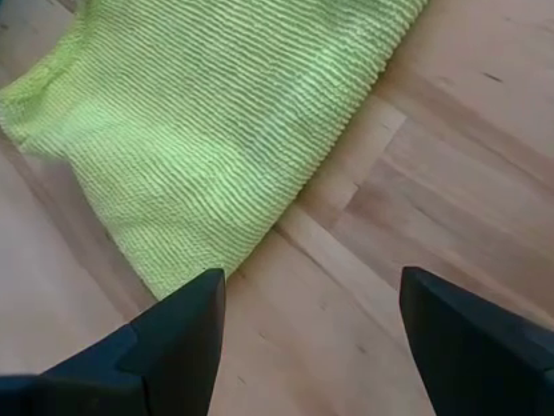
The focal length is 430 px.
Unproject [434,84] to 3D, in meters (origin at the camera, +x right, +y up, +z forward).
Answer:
(0.046, 0.036, 0.125)

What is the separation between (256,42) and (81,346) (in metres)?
0.165

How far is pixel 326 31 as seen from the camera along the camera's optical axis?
140 mm

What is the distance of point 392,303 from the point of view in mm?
128

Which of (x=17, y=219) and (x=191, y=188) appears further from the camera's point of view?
(x=17, y=219)

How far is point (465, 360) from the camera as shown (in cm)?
7.6

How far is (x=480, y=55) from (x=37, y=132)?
197mm

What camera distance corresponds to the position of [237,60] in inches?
6.27

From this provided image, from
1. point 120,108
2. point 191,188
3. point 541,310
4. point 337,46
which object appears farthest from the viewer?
point 120,108

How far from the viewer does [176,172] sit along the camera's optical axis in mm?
161

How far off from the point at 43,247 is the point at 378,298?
0.191 meters

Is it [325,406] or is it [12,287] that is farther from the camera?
[12,287]

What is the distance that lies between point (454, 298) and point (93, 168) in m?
0.152

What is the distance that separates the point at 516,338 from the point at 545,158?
0.061 m

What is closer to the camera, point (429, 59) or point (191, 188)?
point (429, 59)

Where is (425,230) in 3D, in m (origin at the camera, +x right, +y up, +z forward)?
(0.043, -0.006, 0.124)

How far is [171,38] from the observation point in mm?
179

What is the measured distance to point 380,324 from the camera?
130 mm

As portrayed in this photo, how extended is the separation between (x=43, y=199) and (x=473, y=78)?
22.1 cm

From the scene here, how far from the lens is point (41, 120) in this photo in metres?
0.216

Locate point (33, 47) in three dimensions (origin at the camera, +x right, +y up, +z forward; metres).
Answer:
(-0.144, 0.095, 0.254)

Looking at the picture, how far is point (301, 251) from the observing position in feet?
0.479

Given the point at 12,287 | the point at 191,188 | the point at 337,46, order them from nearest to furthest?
1. the point at 337,46
2. the point at 191,188
3. the point at 12,287
